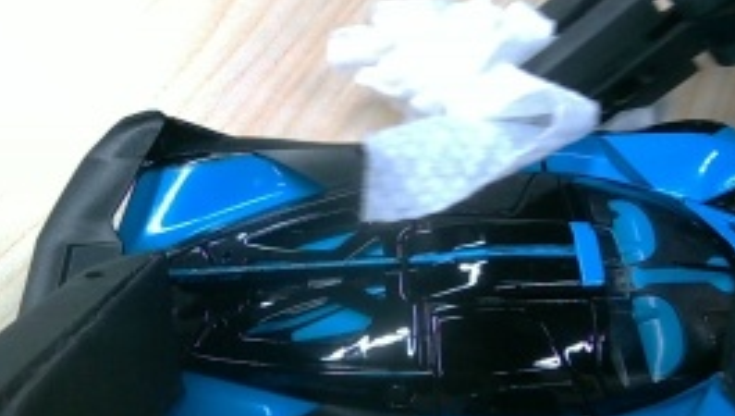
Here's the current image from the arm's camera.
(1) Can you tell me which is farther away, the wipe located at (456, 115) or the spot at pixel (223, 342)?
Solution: the wipe located at (456, 115)
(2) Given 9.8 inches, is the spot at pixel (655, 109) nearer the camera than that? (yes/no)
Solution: yes
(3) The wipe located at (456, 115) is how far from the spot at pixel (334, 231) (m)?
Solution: 0.04 metres
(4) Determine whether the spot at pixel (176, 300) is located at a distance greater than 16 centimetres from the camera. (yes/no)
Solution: no
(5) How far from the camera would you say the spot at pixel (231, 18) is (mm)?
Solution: 178 millimetres
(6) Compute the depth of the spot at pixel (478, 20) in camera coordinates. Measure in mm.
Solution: 128 millimetres
